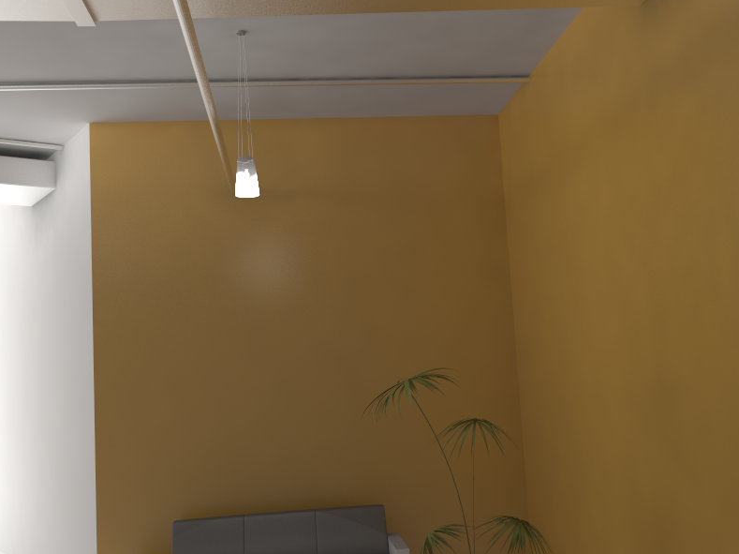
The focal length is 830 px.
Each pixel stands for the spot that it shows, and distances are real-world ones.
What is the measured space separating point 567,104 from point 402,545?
3.86 m

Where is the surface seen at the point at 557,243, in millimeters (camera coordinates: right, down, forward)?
(1551, -278, 6812)

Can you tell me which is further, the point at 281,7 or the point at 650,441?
the point at 650,441

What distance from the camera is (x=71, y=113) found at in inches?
306

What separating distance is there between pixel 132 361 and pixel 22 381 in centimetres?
286

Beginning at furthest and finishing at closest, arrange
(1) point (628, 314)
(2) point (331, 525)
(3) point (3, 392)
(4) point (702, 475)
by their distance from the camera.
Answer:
(3) point (3, 392) → (2) point (331, 525) → (1) point (628, 314) → (4) point (702, 475)

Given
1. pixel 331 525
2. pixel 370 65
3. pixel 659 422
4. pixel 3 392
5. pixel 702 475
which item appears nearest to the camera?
pixel 702 475

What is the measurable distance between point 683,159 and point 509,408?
401 cm

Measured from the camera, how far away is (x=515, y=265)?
8.08 metres

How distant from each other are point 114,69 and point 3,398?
569cm

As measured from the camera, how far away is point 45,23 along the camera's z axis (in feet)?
19.2

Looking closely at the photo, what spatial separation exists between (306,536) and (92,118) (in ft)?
14.3

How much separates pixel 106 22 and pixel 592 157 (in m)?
3.58

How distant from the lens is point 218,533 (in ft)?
24.0

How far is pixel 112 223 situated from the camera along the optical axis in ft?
26.1

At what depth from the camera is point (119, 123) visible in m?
8.08

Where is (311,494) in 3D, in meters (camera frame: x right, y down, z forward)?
(-0.55, 2.04, 7.83)

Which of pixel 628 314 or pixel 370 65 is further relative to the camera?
pixel 370 65

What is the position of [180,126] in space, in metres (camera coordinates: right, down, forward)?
(-1.84, -1.47, 8.13)

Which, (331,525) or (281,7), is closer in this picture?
(281,7)

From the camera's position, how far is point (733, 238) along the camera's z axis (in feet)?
13.6

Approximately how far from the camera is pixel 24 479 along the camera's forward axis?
9.70 meters

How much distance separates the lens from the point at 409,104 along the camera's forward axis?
26.3ft
